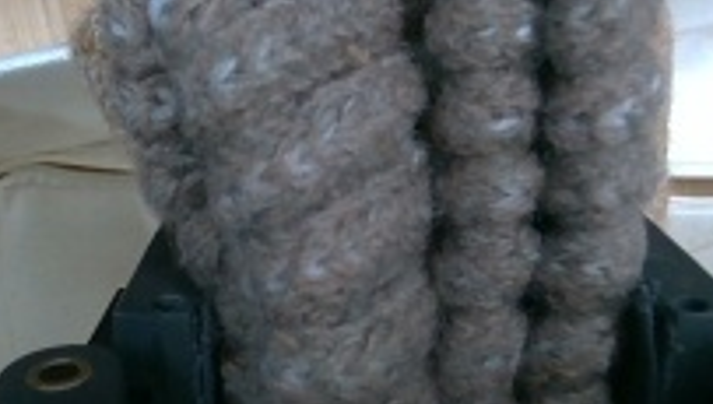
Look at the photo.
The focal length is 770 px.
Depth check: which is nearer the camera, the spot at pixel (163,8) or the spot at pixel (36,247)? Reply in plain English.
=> Looks like the spot at pixel (163,8).
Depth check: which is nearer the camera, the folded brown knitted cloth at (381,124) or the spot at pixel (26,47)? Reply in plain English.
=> Looks like the folded brown knitted cloth at (381,124).
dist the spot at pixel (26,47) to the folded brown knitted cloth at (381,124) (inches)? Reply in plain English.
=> Looks like 9.0 inches.
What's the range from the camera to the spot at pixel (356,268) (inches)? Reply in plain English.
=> I'd estimate 2.7 inches.
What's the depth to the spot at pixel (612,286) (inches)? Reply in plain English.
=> It's roughly 3.0 inches from the lens.
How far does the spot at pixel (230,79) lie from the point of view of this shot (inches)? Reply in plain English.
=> The spot at pixel (230,79) sits about 2.6 inches away.
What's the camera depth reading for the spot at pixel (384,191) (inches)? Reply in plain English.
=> The spot at pixel (384,191) sits about 2.8 inches away.
